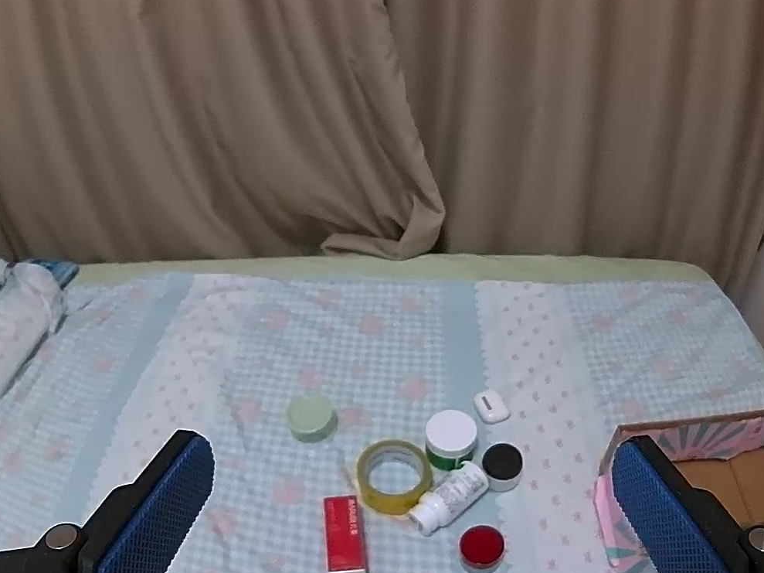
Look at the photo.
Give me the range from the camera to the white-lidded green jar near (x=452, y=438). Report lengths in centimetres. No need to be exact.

67 centimetres

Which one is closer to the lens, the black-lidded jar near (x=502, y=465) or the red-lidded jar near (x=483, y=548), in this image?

The red-lidded jar

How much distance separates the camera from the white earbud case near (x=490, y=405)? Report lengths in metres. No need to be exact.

0.79 metres

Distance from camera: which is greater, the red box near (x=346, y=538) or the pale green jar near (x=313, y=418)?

The pale green jar

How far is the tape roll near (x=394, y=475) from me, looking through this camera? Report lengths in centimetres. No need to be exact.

69 centimetres

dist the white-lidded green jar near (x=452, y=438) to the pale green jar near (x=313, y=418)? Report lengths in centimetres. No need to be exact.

23 centimetres

